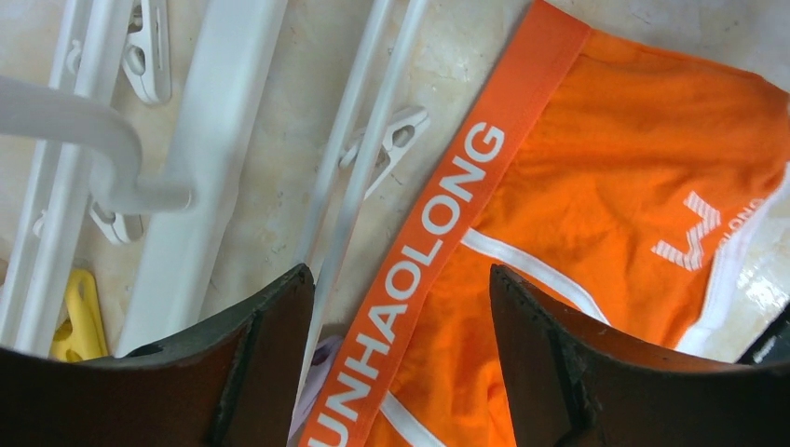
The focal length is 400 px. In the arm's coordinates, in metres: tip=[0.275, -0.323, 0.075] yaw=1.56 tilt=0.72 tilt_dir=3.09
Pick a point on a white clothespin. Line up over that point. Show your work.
White clothespin: pixel (391, 140)
Where the gripper would land: (397, 245)
Offset right in the picture: about -0.004 m
Offset up in the picture: about 0.052 m
Picture right, in the arm's axes = (cos(yaw), sin(yaw)) = (cos(1.56), sin(1.56)) = (0.011, 1.000)
Picture up, in the arm's axes = (-sin(yaw), cos(yaw)) = (-1.000, 0.011)
Move = offset right * picture right + offset up * picture up = -0.004 * (0.011, 1.000) + 0.052 * (-1.000, 0.011) = (-0.052, -0.003) m
Target = tip + move = (0.275, -0.323) + (-0.052, -0.003) = (0.223, -0.326) m
Length of the move = sqrt((-0.052)^2 + (-0.003)^2) = 0.052 m
Lined up before moving (within 0.02 m)? 0.052 >= 0.02, so no
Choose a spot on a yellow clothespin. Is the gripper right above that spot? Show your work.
Yellow clothespin: pixel (79, 318)
Where the gripper would land: (397, 245)
Offset right in the picture: about -0.154 m
Offset up in the picture: about -0.033 m
Picture right, in the arm's axes = (cos(yaw), sin(yaw)) = (cos(1.56), sin(1.56)) = (0.011, 1.000)
Picture up, in the arm's axes = (-sin(yaw), cos(yaw)) = (-1.000, 0.011)
Move = offset right * picture right + offset up * picture up = -0.154 * (0.011, 1.000) + (-0.033) * (-1.000, 0.011) = (0.031, -0.154) m
Target = tip + move = (0.275, -0.323) + (0.031, -0.154) = (0.306, -0.477) m
Length of the move = sqrt(0.031^2 + (-0.154)^2) = 0.157 m
Lined up (within 0.02 m)? 0.157 >= 0.02, so no
